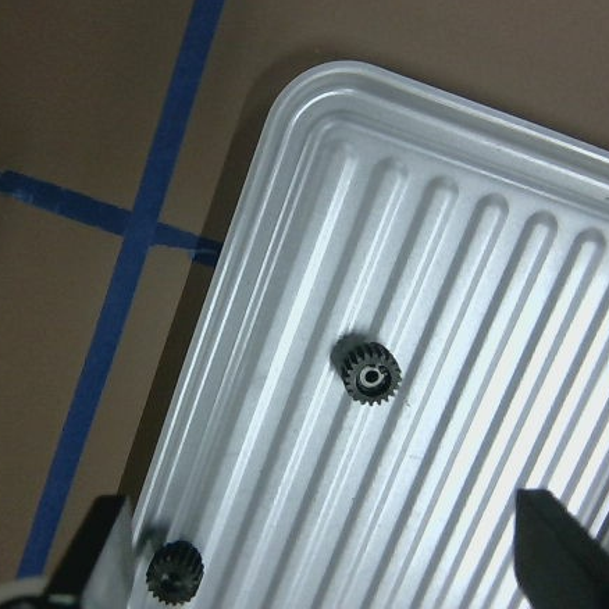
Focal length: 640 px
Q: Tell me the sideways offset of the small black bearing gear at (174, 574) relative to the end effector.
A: Best guess: 50 millimeters left.
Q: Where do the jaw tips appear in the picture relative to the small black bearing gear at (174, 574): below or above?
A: In the picture, the jaw tips are above the small black bearing gear at (174, 574).
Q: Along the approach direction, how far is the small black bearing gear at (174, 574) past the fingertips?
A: About 87 millimeters.
